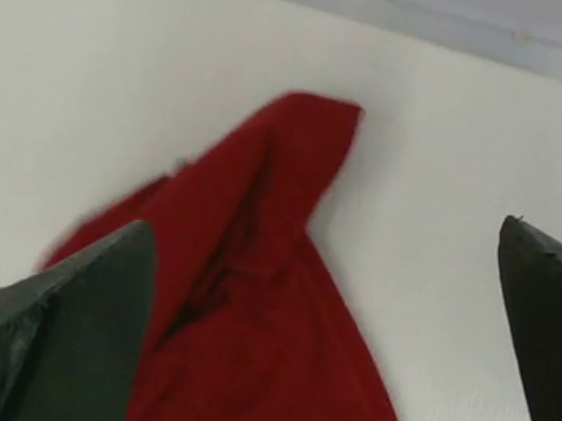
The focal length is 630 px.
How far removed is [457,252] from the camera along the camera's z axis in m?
0.336

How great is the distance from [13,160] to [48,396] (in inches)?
11.69

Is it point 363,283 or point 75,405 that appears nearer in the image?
point 75,405

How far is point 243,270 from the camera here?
0.335m

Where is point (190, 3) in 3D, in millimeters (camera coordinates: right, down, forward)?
(-54, -125, 374)

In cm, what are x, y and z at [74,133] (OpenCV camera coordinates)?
(-11.7, -4.5, 36.6)

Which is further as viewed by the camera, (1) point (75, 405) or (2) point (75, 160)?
(2) point (75, 160)

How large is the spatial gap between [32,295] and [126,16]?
307mm

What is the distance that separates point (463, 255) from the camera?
336mm

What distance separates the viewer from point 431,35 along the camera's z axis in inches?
13.95

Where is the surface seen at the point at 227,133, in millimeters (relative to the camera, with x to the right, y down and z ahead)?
(-30, -44, 358)

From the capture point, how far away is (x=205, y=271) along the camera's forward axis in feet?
1.108

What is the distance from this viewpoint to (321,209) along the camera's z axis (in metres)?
0.346

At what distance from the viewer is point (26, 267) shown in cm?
35.7

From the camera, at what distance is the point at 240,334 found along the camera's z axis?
0.335 m

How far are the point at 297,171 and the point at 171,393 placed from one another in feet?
0.429

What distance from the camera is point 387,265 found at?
339 mm

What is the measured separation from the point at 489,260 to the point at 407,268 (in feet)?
0.147

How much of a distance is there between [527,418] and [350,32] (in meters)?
0.233

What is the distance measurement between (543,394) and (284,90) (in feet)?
0.876

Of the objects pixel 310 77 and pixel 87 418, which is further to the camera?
pixel 310 77
